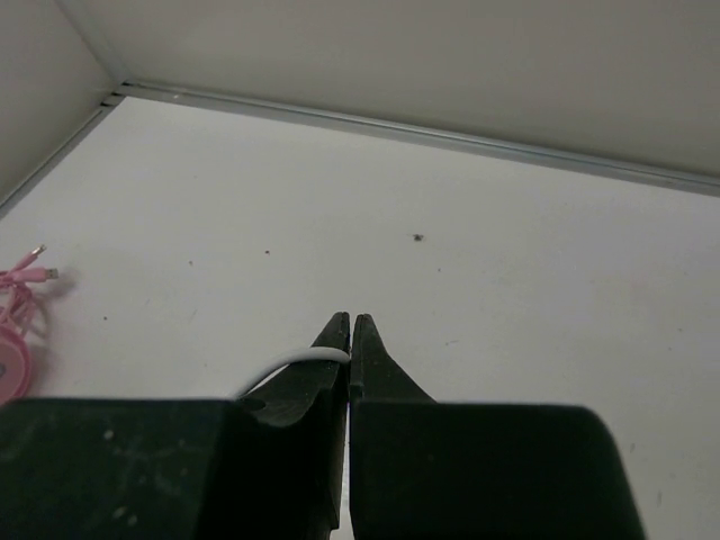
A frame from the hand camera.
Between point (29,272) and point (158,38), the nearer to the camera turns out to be point (29,272).
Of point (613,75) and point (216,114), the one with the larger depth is point (216,114).
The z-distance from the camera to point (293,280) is 49.0 cm.
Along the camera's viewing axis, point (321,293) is 47.7 cm out.
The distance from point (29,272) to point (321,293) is 33.5 cm.
